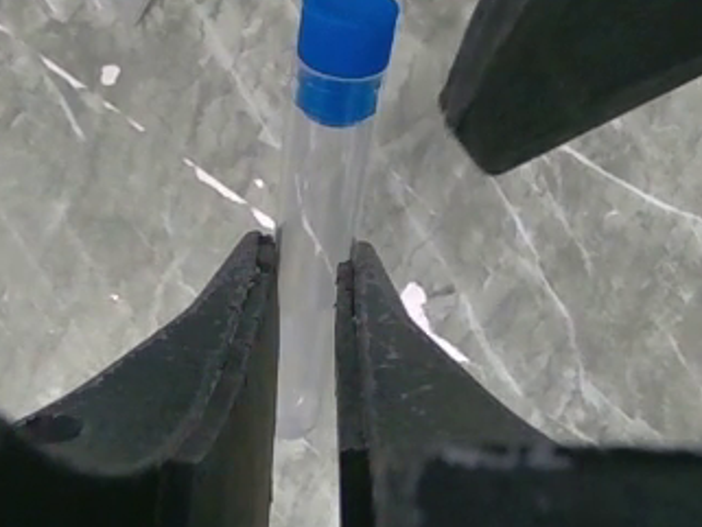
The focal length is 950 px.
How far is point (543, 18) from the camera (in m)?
0.084
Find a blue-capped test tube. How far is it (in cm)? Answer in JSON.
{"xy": [346, 9], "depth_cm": 12.1}
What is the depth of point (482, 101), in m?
0.091
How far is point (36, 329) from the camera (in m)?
0.300
